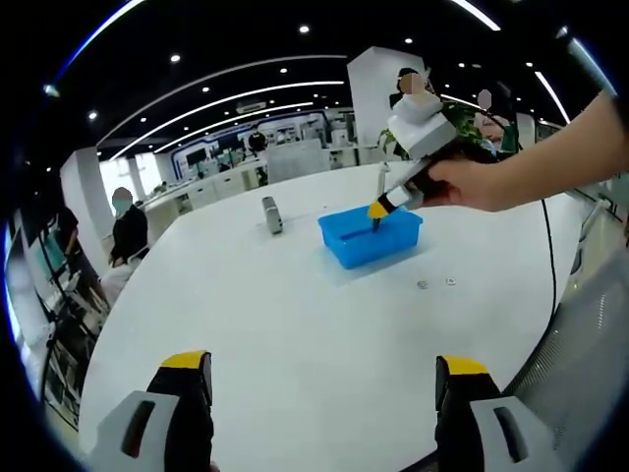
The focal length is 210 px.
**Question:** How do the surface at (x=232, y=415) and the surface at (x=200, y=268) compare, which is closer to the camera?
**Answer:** The surface at (x=232, y=415) is closer to the camera.

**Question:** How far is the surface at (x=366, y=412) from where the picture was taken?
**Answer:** It's roughly 6 inches from the lens.

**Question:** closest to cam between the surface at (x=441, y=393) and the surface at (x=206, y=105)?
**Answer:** Looks like the surface at (x=441, y=393).

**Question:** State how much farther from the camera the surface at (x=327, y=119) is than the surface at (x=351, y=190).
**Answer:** About 151 inches.

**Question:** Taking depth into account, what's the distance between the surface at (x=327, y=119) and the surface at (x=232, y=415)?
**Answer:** Close to 226 inches.

